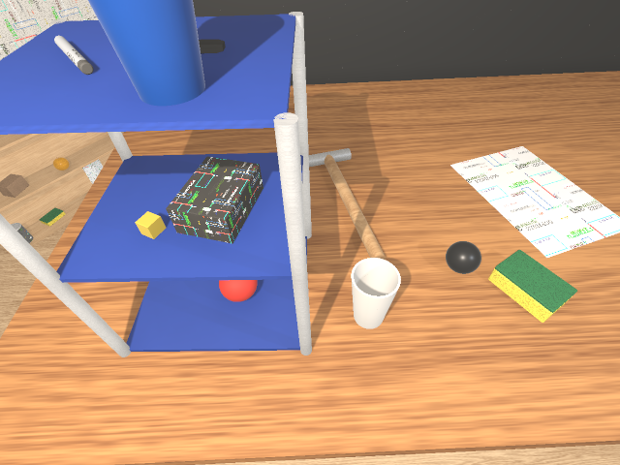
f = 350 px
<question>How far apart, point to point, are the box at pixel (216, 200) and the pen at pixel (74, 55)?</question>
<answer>About 18.3 centimetres</answer>
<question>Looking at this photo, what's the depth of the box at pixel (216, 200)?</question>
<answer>About 40.2 centimetres</answer>
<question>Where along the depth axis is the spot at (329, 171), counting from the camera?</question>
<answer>About 78.5 centimetres</answer>
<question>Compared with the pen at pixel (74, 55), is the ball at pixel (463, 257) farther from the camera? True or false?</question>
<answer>True</answer>
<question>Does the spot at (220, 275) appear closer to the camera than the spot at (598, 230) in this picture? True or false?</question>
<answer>True</answer>
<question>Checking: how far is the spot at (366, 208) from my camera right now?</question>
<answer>About 72.5 centimetres</answer>
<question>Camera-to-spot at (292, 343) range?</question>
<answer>About 52.4 centimetres</answer>
